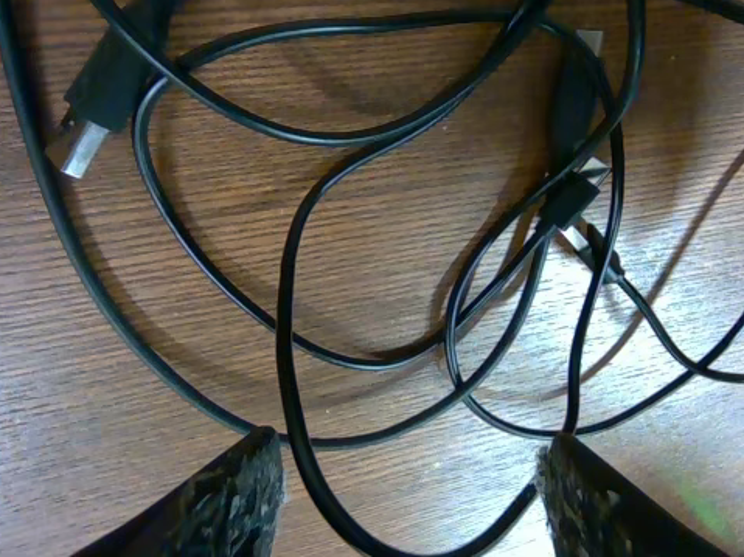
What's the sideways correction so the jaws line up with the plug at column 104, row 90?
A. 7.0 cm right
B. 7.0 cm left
B. 7.0 cm left
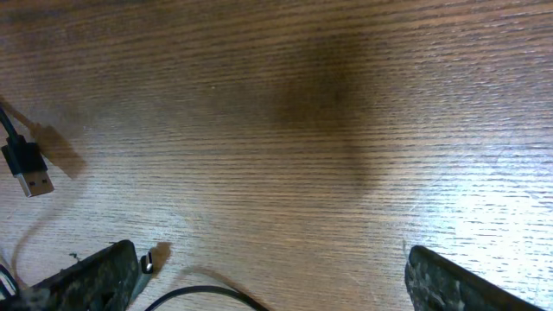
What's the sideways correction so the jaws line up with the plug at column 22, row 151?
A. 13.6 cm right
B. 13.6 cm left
B. 13.6 cm left
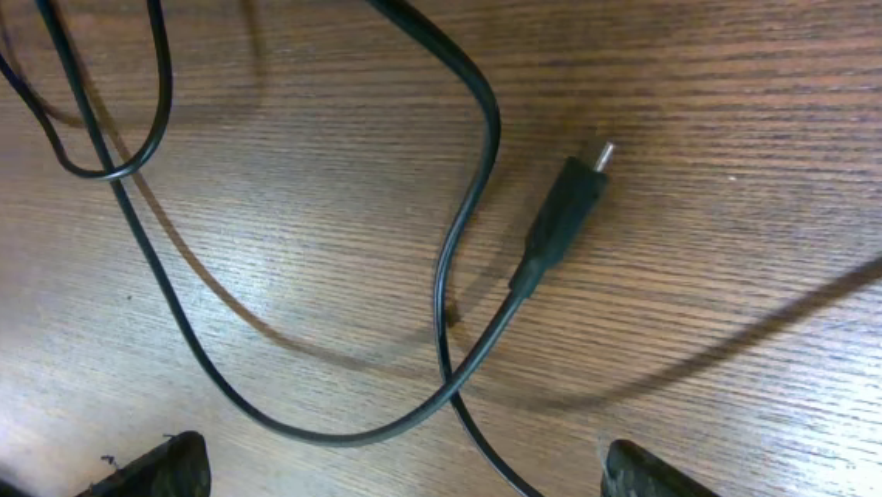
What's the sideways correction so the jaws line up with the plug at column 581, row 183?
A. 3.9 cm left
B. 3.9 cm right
B. 3.9 cm right
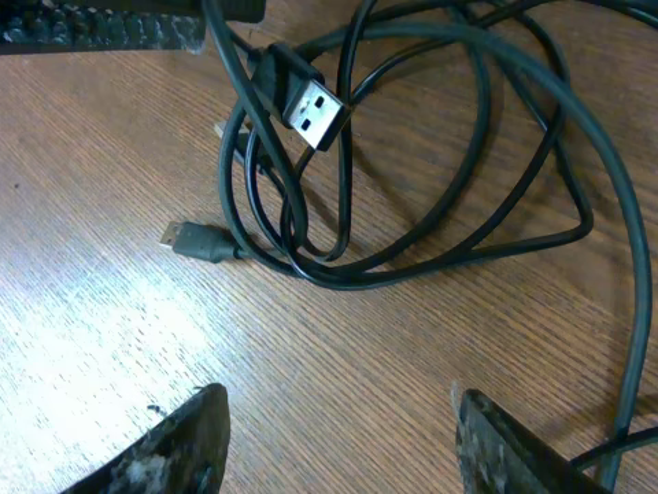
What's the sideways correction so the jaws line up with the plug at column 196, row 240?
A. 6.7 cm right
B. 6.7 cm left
B. 6.7 cm left
